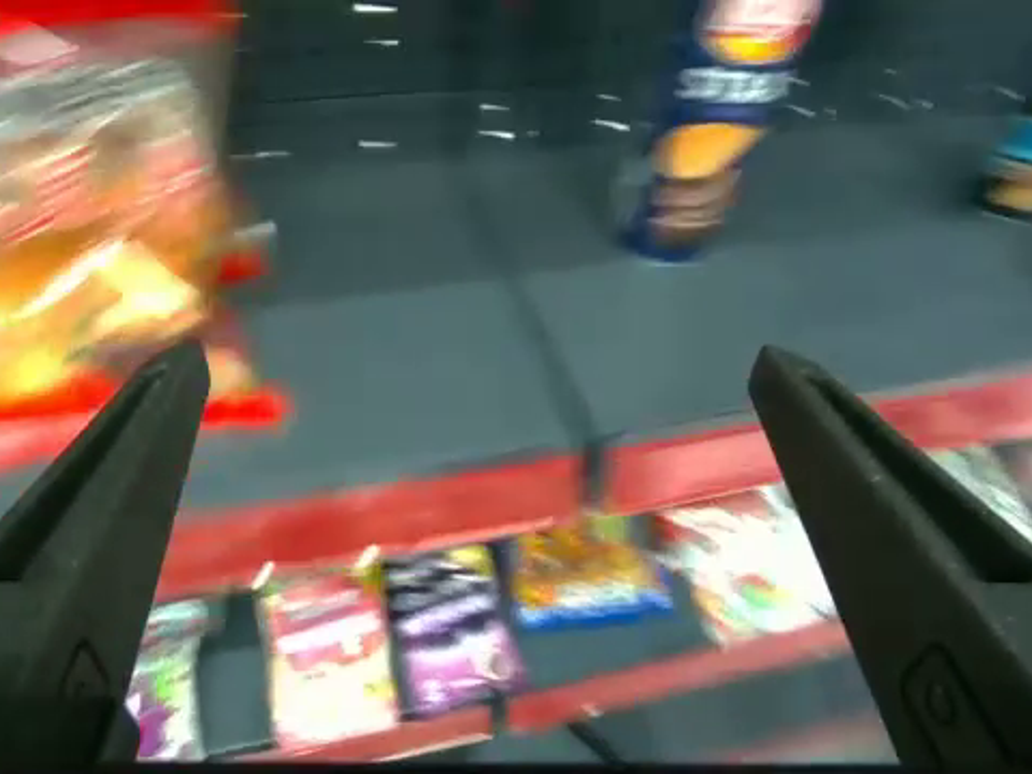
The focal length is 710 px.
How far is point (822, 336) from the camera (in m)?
0.433
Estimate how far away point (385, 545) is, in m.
0.358
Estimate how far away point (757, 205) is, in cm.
52.2
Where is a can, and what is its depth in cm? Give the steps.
Location: (725, 82)
Edges: (659, 101), (759, 139)
Apparent size = √((759 − 659)² + (139 − 101)²) = 107 px
Actual size ≈ 6.1 cm
Depth = focal length × actual size ÷ apparent size = 710 × 6.1 ÷ 107 = 40.5 cm
